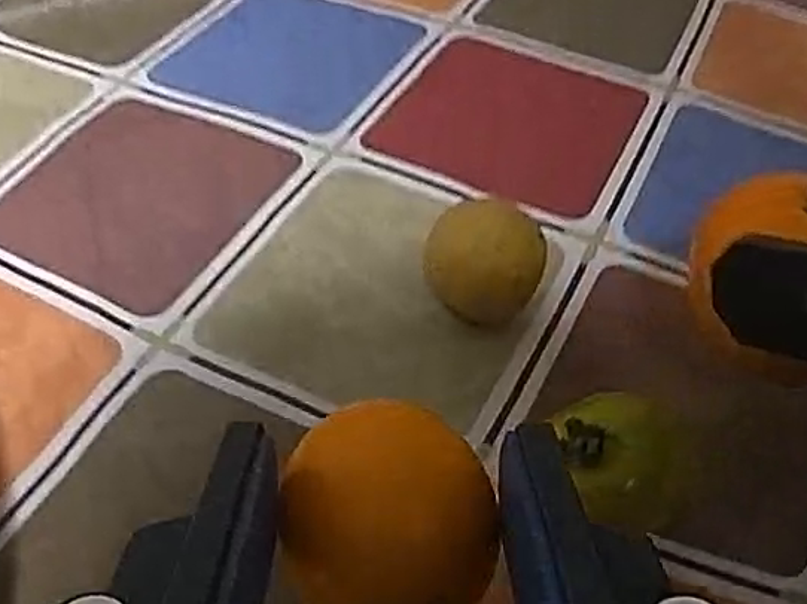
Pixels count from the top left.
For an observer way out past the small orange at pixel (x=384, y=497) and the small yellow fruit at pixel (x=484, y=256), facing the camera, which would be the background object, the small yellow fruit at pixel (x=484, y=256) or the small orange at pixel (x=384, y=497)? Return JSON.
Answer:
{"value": "the small orange"}
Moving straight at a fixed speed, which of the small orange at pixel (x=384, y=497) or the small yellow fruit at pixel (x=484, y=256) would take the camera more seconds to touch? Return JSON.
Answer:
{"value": "the small yellow fruit"}
